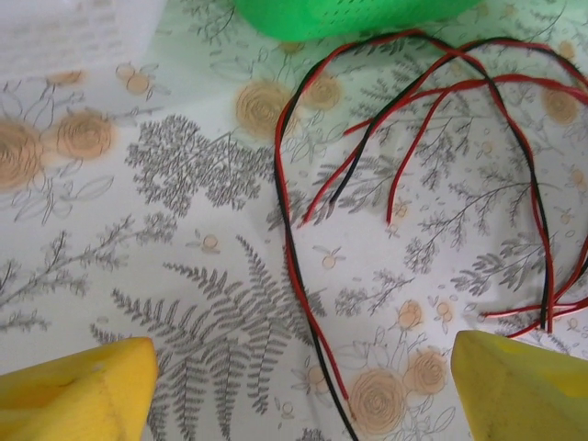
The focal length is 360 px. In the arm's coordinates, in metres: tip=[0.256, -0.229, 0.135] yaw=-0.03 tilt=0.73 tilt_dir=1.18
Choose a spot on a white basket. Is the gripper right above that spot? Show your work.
White basket: at (78, 30)
Going straight down, the gripper lands at: (241, 325)
Offset right in the image ≈ -0.079 m
Offset up in the image ≈ 0.121 m
Image right, in the arm's axes = (cos(yaw), sin(yaw)) = (cos(-0.03), sin(-0.03)) = (1.000, -0.030)
Image up, in the arm's axes = (-sin(yaw), cos(yaw)) = (0.030, 1.000)
Move = offset right × image right + offset up × image up = -0.079 × (1.000, -0.030) + 0.121 × (0.030, 1.000) = (-0.075, 0.123) m
Target = tip + move = (0.256, -0.229) + (-0.075, 0.123) = (0.181, -0.106) m
Distance to move = √((-0.075)² + 0.123²) = 0.144 m
Lined up (within 0.02 m)? 0.144 ≥ 0.02, so no
